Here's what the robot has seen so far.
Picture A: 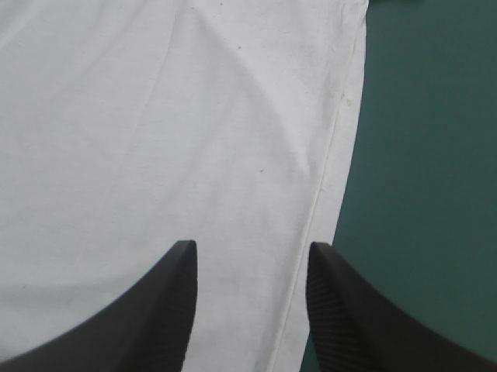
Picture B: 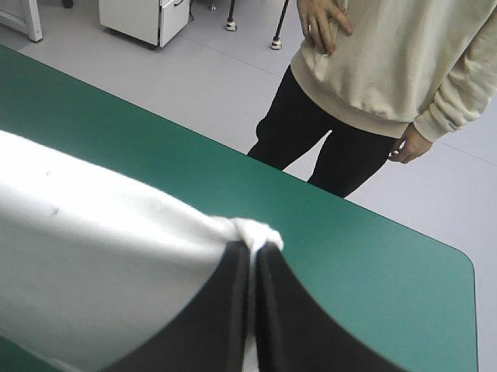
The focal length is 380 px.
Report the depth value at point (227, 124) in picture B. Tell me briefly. Estimated at 85.8 inches.
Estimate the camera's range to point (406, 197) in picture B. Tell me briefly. 76.2 inches.
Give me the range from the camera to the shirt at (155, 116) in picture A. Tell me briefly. 12.8 inches or so.
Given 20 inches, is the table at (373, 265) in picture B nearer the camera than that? No.
